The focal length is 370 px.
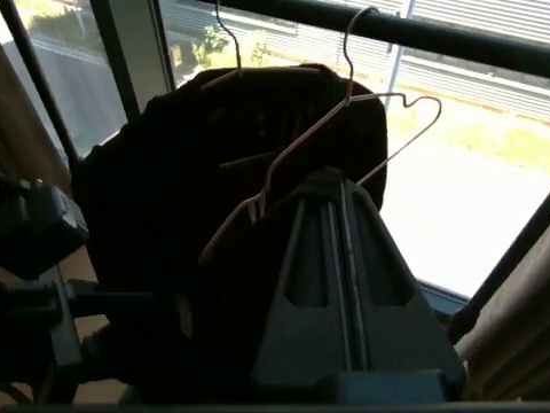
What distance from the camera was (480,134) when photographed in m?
0.94

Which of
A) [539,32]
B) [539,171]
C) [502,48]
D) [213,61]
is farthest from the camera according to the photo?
[213,61]

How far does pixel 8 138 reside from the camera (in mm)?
1523

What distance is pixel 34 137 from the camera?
1.59m

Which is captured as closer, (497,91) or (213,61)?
(497,91)

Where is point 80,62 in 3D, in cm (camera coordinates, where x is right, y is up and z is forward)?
(-71.6, 53.2, 143.5)

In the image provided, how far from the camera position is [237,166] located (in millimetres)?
512

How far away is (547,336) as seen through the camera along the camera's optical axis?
0.90m

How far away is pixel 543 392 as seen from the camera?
105.8cm

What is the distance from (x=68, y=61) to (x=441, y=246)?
154.5 cm

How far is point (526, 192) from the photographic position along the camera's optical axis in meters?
0.99

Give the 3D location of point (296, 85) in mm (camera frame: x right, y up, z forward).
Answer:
(29, 162, 500)

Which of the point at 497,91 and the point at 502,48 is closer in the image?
the point at 502,48

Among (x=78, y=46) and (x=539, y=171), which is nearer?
(x=539, y=171)

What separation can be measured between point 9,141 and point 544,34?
1.78 meters

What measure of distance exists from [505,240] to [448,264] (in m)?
0.25

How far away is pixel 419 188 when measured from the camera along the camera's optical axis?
117.2 cm

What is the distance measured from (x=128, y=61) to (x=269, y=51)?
43.2cm

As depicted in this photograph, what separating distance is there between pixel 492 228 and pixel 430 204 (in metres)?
0.21

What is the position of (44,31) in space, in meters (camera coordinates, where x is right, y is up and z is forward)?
(-0.824, 0.627, 1.398)

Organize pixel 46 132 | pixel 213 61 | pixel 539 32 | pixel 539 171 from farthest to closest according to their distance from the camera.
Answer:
pixel 46 132 > pixel 213 61 > pixel 539 171 > pixel 539 32

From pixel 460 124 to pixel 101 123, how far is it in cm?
141.8

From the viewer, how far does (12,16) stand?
2.000 ft
